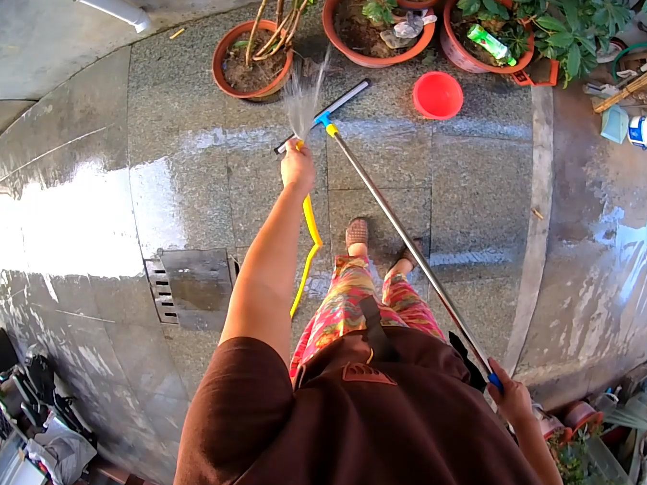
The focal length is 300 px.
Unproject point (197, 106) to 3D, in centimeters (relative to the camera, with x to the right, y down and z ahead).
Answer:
(-59.4, -60.9, 116.0)

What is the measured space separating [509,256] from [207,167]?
1.510m

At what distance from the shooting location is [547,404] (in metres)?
1.589

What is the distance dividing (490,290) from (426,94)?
1.000 metres

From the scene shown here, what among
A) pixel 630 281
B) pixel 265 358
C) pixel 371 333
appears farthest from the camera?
pixel 630 281

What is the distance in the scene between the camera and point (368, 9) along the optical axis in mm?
607

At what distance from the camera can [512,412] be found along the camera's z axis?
1.301 ft

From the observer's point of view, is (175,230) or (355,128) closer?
(355,128)

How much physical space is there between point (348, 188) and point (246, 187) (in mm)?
450

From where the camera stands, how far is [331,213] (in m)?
1.265

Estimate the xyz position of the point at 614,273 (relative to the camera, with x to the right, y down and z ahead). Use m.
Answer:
(2.041, 0.249, 1.311)

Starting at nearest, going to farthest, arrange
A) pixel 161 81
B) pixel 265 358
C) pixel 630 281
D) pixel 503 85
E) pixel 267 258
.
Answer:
pixel 265 358, pixel 267 258, pixel 503 85, pixel 161 81, pixel 630 281

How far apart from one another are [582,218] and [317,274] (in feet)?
5.129

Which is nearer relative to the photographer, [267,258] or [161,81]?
[267,258]

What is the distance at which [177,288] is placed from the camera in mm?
1437

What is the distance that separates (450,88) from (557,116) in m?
0.775

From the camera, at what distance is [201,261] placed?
1.389 meters

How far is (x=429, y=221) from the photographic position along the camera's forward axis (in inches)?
49.03

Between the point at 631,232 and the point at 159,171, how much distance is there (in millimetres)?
2958

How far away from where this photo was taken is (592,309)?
54.95 inches

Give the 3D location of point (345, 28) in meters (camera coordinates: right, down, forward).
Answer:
(0.054, -0.754, 0.842)

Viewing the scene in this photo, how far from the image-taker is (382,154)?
117.7 centimetres

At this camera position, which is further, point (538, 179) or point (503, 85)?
point (538, 179)
